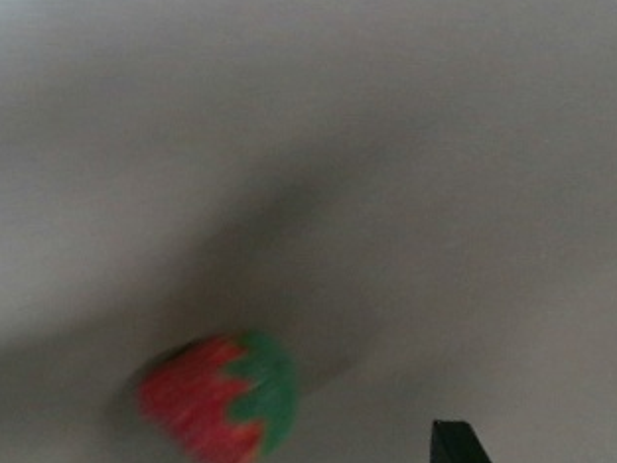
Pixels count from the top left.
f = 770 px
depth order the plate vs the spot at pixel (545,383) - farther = not in view
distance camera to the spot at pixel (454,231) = 20.9 centimeters
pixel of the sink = not in this picture
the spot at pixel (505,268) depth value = 21.6 centimeters
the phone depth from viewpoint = no phone in view
